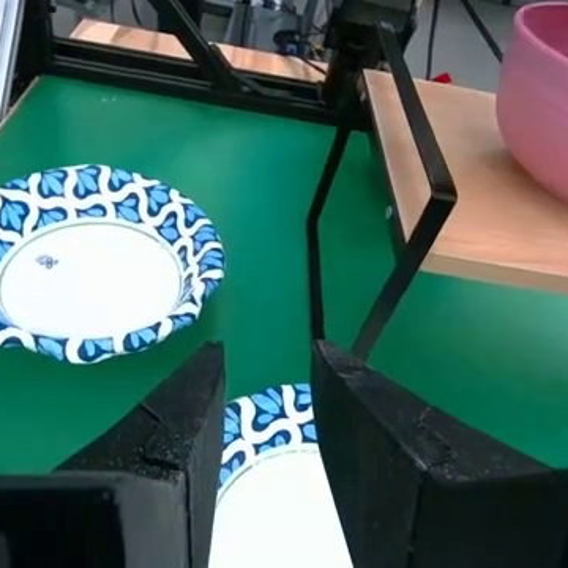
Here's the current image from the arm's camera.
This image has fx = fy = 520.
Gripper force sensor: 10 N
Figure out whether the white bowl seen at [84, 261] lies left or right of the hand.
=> Left.
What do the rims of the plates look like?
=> Blue leaf-like shapes with wavy white lines.
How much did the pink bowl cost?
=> The photo doesn't show what the bowl cost, so I can't tell.
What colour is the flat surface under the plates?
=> Green.
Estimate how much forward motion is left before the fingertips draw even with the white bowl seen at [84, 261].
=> 28.1 centimeters.
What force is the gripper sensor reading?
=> The gripper force sensor reads 10 N.
